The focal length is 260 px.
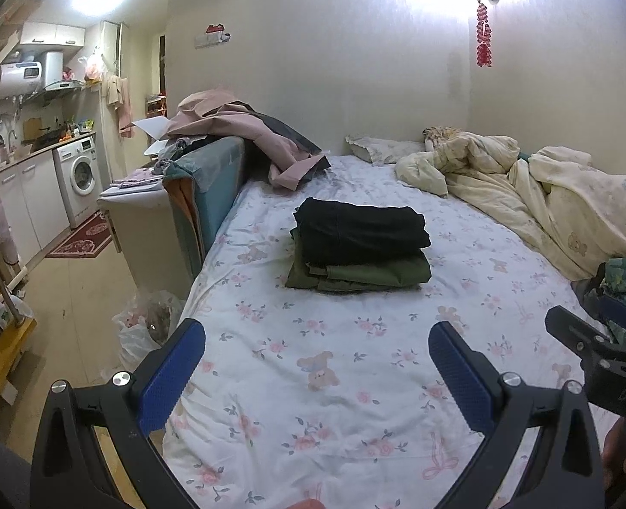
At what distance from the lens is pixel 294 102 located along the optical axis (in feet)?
4.56

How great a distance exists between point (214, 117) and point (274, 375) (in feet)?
3.01

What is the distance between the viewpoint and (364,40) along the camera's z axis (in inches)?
47.20

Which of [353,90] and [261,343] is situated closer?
[261,343]

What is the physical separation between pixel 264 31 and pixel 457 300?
1.65 metres

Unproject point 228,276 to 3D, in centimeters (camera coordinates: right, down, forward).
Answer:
(-16.3, 4.3, 49.2)

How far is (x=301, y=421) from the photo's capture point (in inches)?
10.50

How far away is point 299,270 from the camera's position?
48.7 centimetres

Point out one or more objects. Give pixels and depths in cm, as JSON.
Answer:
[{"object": "pillow", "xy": [383, 149], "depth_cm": 136.8}, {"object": "cream quilt", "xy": [529, 194], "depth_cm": 66.9}]

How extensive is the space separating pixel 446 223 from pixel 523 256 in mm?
259

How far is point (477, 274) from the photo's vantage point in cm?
51.4

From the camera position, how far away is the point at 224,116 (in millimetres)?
884

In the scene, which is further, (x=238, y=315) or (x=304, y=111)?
(x=304, y=111)

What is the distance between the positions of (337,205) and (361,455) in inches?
17.47

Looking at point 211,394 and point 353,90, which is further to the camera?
point 353,90

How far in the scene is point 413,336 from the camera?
0.39 meters

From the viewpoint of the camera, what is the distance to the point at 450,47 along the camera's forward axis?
1204 mm

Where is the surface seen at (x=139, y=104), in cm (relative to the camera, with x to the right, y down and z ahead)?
(-210.8, -179.8, 231.0)
